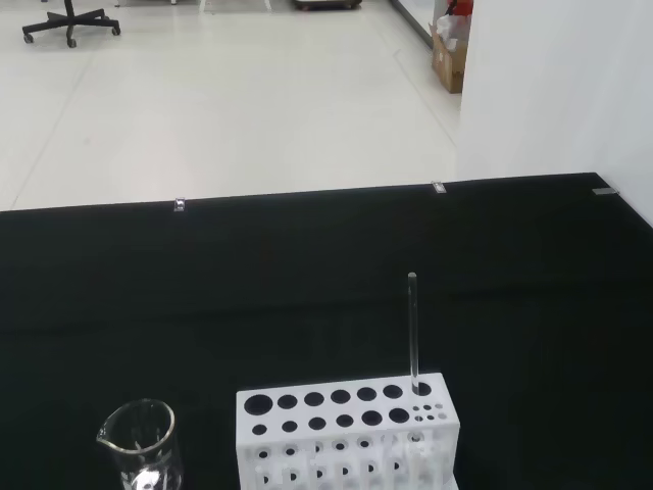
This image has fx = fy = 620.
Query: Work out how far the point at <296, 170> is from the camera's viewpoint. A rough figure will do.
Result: Approx. 2.8 meters
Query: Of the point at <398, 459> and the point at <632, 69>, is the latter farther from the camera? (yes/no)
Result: Yes
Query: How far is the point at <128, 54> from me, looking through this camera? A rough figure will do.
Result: Approx. 4.0 meters
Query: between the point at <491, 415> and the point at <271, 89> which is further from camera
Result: The point at <271, 89>
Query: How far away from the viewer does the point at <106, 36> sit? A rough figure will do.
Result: Approx. 4.3 meters
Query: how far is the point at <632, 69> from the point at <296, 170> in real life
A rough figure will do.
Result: Approx. 1.8 meters
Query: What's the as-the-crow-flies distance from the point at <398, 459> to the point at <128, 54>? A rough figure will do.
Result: Approx. 3.9 meters
